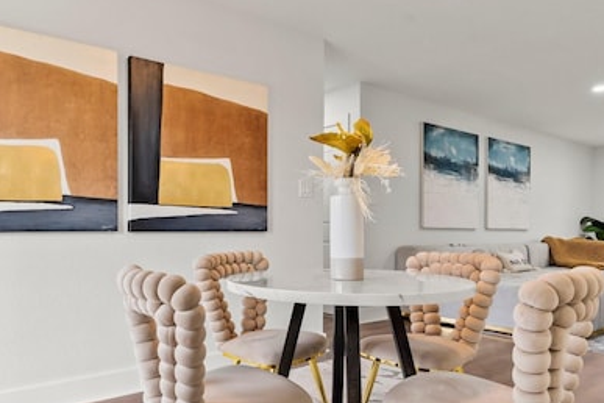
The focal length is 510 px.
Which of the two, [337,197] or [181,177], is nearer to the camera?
[337,197]

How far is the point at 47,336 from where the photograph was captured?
243cm

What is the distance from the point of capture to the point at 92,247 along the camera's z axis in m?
2.61

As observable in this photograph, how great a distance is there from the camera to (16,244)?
7.70 feet

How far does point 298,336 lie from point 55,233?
1.37 m

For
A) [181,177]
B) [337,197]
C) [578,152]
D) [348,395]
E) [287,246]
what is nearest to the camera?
[348,395]

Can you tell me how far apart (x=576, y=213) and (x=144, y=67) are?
7986mm

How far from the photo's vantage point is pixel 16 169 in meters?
2.33

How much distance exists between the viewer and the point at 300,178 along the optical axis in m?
3.71

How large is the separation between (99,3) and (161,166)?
93 centimetres

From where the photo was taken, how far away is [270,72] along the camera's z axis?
356 cm

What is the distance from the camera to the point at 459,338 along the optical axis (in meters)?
2.16

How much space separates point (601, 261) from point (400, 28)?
16.9 ft

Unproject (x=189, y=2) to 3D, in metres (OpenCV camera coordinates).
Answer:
(-0.69, -1.21, 3.10)

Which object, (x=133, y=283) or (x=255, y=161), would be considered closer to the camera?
(x=133, y=283)

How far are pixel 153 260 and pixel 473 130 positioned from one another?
4755 millimetres

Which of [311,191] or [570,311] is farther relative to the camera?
[311,191]

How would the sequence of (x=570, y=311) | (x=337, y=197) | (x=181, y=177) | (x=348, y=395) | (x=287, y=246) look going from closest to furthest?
1. (x=570, y=311)
2. (x=348, y=395)
3. (x=337, y=197)
4. (x=181, y=177)
5. (x=287, y=246)

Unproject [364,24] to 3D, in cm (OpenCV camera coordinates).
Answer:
(42, -122, 364)

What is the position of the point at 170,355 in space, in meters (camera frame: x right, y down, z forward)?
(-0.33, 0.38, 1.24)

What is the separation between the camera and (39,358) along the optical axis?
240cm

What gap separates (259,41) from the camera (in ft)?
11.5

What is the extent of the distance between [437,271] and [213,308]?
0.99 metres
